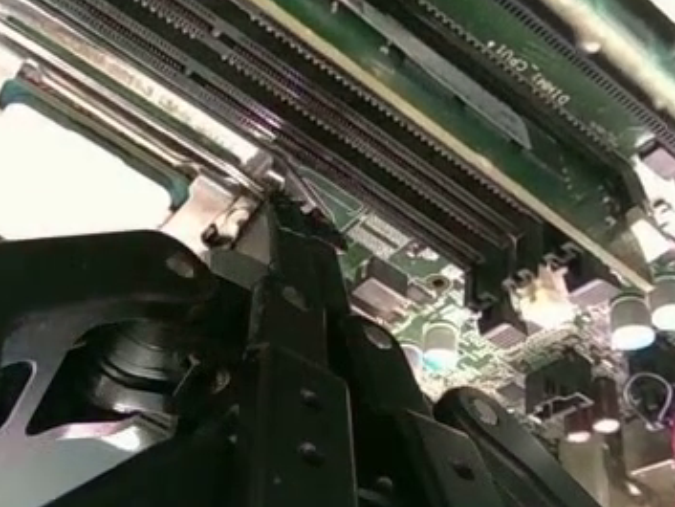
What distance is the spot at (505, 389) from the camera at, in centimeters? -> Close to 19.8 centimeters.
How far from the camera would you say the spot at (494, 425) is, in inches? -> 4.7 inches or so.
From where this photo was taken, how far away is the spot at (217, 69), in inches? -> Maybe 5.4 inches.
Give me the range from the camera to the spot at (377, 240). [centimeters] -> That's 16.8 centimeters.
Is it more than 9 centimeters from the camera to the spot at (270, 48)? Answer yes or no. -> Yes
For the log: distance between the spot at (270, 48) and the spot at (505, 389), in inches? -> roughly 4.3 inches
